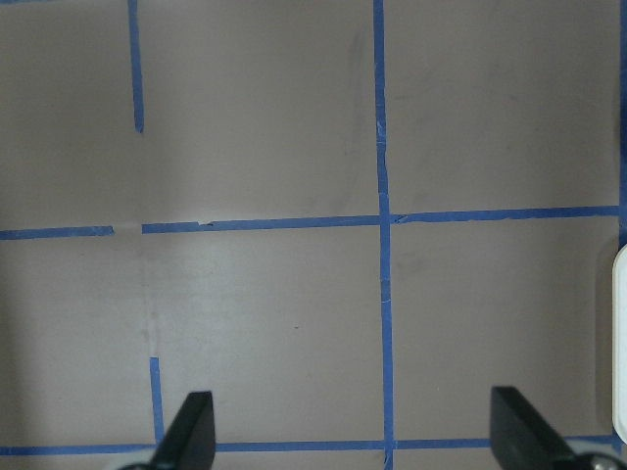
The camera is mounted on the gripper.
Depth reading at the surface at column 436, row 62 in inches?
17.5

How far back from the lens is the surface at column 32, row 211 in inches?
18.7

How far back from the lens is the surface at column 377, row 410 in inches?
19.0

